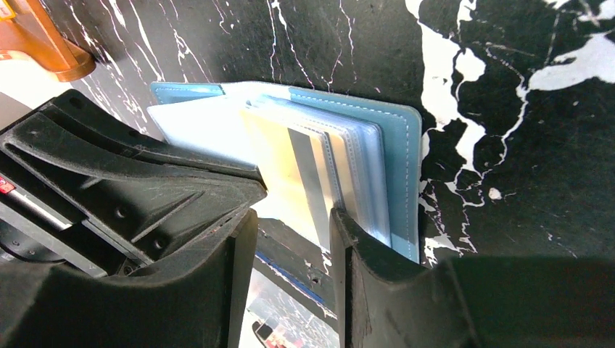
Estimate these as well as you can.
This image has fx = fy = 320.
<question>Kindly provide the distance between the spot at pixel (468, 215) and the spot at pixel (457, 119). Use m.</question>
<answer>Roughly 0.040 m</answer>
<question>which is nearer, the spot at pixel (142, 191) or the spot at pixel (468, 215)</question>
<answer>The spot at pixel (468, 215)</answer>
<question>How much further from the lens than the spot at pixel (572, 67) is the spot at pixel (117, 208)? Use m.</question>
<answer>Roughly 0.103 m</answer>
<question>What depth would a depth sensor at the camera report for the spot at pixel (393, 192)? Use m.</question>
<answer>Roughly 0.128 m</answer>
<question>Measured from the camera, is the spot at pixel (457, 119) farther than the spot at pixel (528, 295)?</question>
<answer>Yes</answer>
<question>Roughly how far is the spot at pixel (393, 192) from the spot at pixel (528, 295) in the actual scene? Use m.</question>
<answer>Roughly 0.097 m</answer>
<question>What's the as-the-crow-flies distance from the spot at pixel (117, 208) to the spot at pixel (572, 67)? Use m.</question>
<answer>Roughly 0.197 m</answer>
